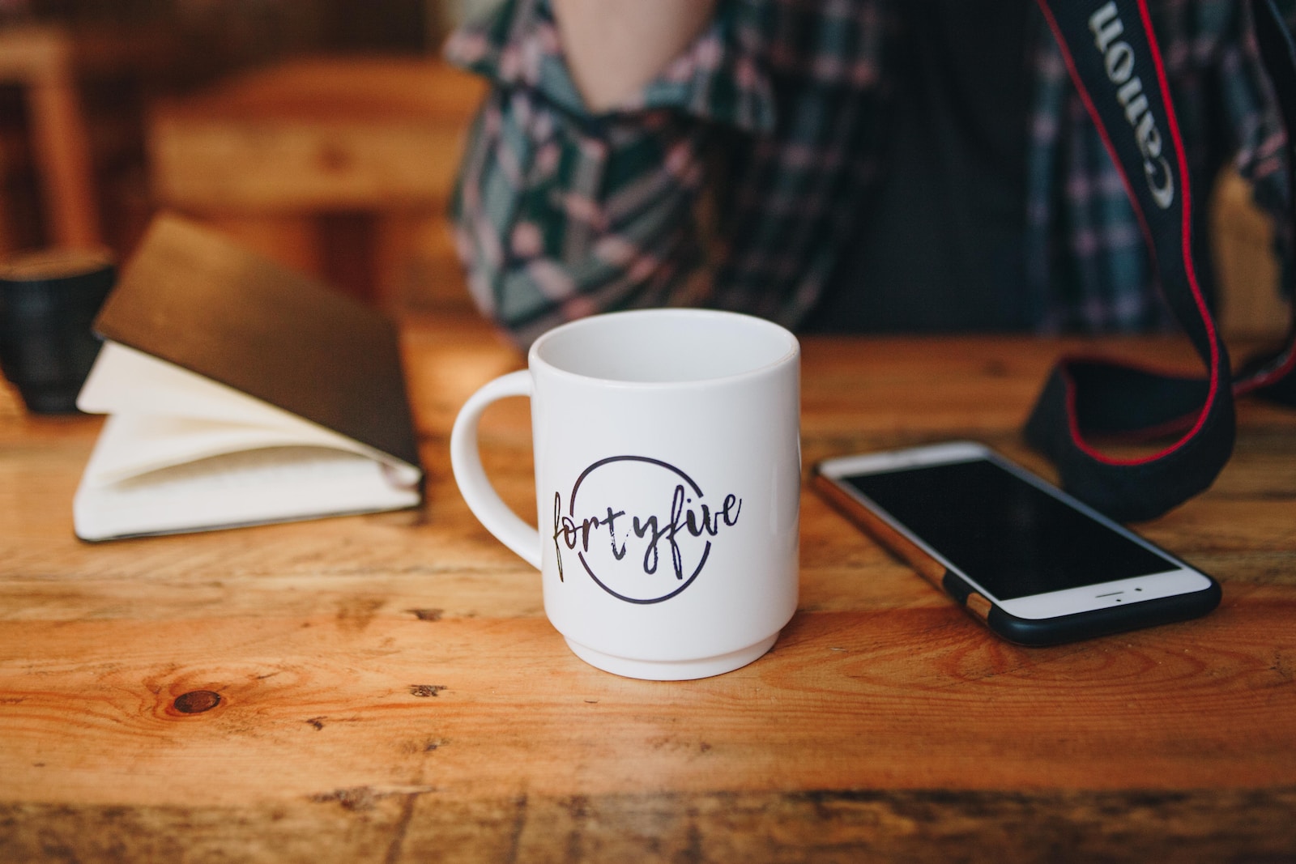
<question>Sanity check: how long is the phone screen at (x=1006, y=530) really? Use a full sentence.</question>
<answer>The overall length of the phone screen at (x=1006, y=530) works out to 11.9 cm.</answer>
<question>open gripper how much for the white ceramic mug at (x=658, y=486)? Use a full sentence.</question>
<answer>The breadth of the white ceramic mug at (x=658, y=486) is about 9.3 cm.</answer>
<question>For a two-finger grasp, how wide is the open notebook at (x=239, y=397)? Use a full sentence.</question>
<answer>Width-wise, the open notebook at (x=239, y=397) comes in at 12.3 cm.</answer>
